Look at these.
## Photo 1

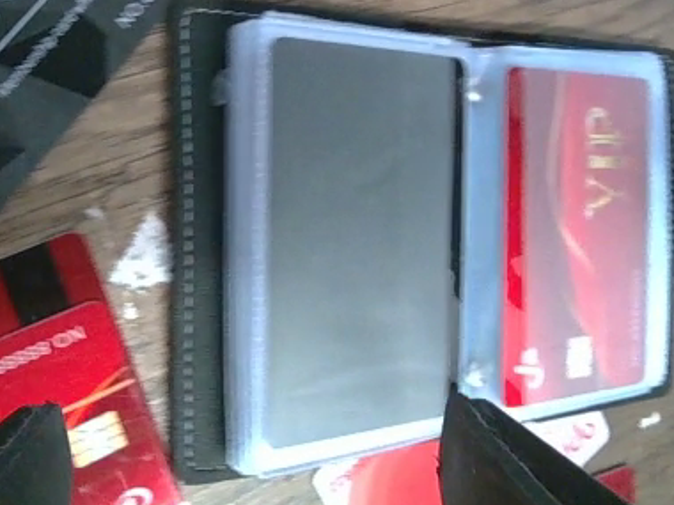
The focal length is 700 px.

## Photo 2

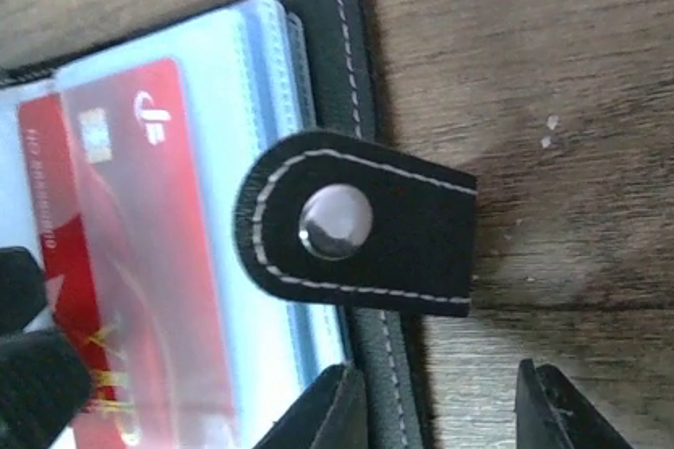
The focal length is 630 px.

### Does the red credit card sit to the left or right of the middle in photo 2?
left

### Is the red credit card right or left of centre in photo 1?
right

